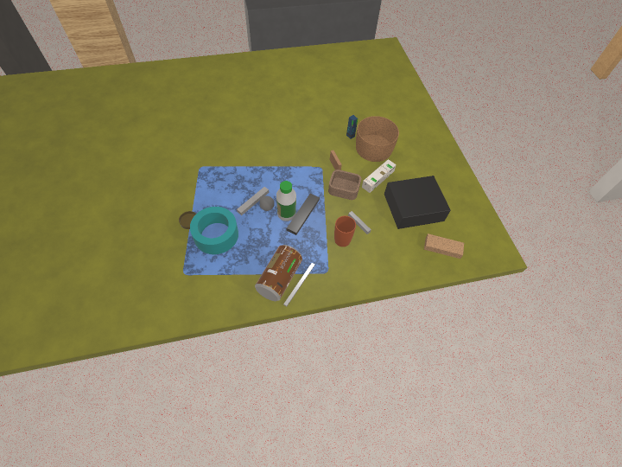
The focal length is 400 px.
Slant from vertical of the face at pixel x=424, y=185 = 90°
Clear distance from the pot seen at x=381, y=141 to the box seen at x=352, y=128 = 1.2 centimeters
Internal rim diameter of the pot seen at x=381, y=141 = 11.8 centimeters
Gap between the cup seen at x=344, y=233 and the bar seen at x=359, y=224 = 4.0 centimeters
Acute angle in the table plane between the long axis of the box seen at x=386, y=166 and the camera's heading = 40°
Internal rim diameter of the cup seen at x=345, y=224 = 4.7 centimeters
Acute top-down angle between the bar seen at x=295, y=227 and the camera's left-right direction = 62°
